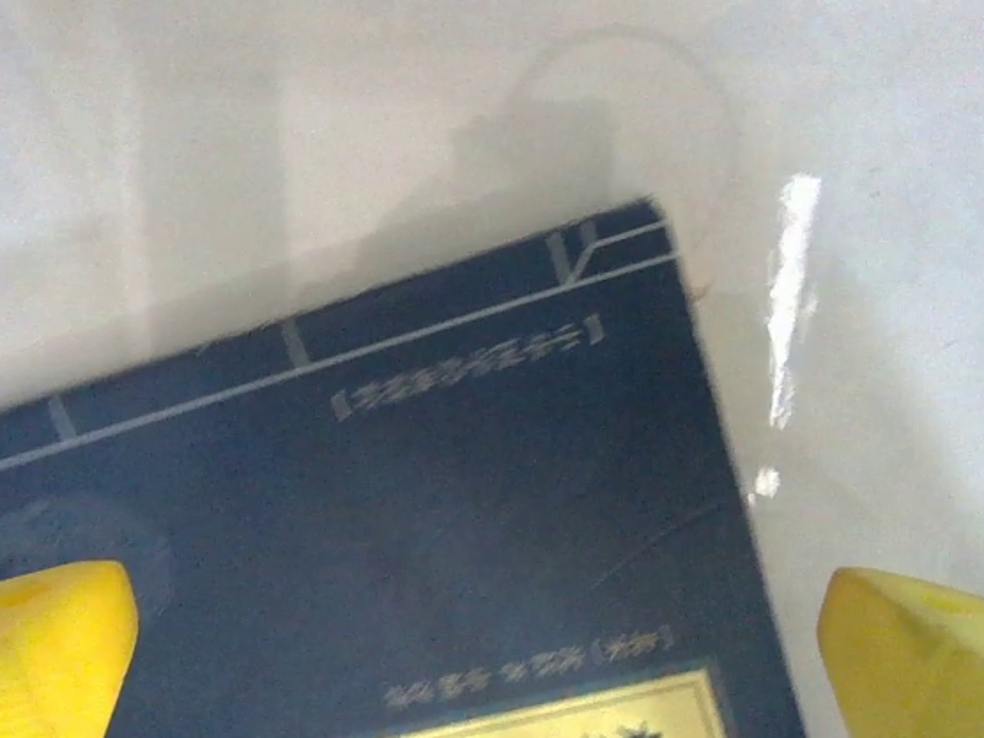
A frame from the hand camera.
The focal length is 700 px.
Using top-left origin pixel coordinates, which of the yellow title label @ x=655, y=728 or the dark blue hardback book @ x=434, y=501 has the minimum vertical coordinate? The dark blue hardback book
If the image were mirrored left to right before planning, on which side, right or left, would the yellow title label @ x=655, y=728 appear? Left
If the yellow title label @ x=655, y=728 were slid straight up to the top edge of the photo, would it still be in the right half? Yes
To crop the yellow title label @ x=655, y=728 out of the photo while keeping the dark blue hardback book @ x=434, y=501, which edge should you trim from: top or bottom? Bottom
